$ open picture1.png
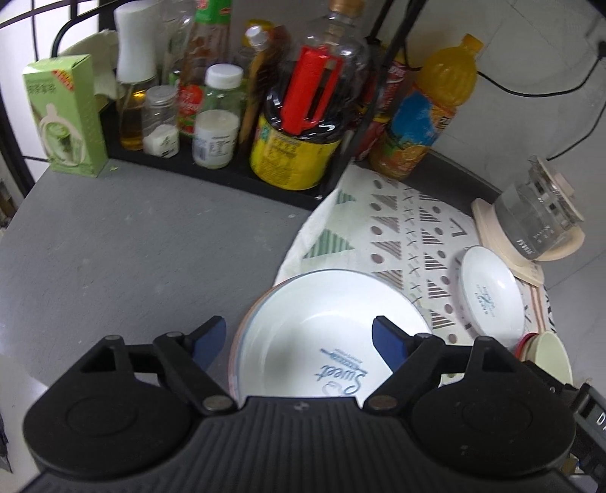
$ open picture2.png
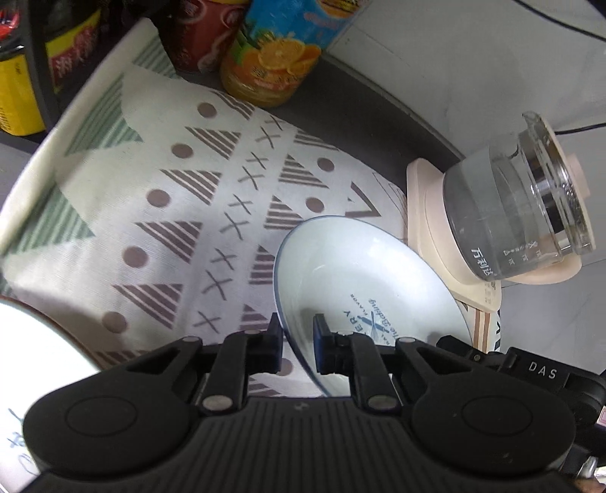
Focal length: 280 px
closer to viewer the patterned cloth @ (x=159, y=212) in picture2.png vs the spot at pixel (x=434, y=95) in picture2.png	the patterned cloth @ (x=159, y=212) in picture2.png
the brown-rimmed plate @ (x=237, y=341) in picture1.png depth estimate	219 mm
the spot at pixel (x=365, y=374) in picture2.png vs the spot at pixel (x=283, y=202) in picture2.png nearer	the spot at pixel (x=365, y=374) in picture2.png
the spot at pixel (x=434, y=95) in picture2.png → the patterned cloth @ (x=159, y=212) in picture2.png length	322 mm
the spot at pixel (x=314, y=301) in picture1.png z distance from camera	276 mm
